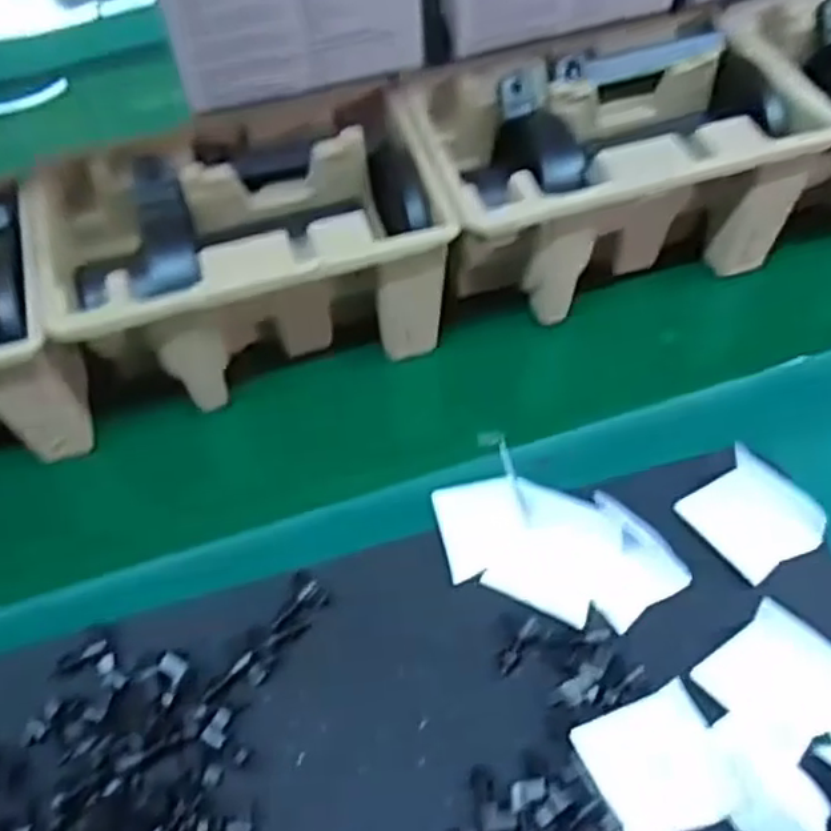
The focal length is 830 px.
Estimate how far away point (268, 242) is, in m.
0.451
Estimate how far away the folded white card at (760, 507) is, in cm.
44.2
